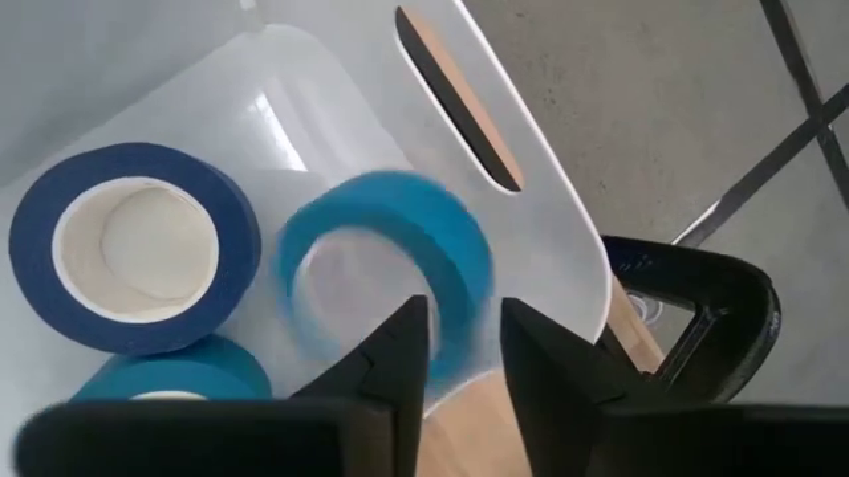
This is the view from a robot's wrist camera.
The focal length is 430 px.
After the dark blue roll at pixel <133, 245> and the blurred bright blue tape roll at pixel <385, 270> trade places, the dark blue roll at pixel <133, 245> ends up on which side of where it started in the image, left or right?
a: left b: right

b

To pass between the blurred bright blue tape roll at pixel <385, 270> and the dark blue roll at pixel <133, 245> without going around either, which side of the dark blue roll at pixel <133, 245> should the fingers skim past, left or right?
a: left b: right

b

